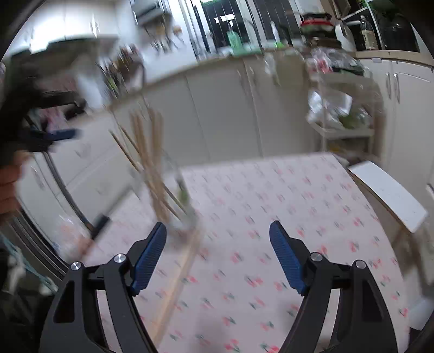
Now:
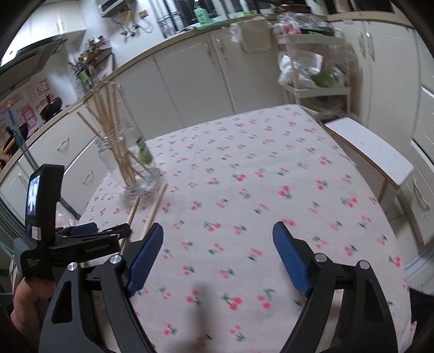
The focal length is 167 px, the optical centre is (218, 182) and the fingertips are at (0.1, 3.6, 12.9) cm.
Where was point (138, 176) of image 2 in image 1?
[172, 214]
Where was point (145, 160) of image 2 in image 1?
[182, 199]
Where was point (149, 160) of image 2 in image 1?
[186, 199]
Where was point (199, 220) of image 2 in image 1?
[240, 273]
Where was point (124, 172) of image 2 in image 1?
[157, 207]
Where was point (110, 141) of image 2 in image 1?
[146, 174]
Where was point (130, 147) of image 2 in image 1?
[167, 184]
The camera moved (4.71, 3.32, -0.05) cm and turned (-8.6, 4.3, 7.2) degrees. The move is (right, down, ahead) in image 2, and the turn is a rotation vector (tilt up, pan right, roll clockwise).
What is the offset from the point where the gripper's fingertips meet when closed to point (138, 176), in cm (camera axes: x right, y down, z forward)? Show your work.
Same point in image 1: (172, 214)
Lens distortion: too large to triangulate
Estimated depth ~ 26.4 cm
Right of the camera ~ -13.7 cm
Down from the camera ~ -0.9 cm
From the fingertips = (right, down, depth) - fingertips = (-13.7, -0.9, 26.4) - (0.1, 3.6, 12.9) = (-13.8, -4.5, 13.5) cm
Between the fingers? no
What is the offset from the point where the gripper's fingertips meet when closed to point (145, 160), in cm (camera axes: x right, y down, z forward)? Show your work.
Same point in image 1: (182, 199)
Lens distortion: too large to triangulate
Estimated depth ~ 26.1 cm
Right of the camera ~ -12.2 cm
Down from the camera ~ -3.6 cm
From the fingertips = (right, down, depth) - fingertips = (-12.2, -3.6, 26.1) - (0.1, 3.6, 12.9) = (-12.3, -7.2, 13.2) cm
Between the fingers? no
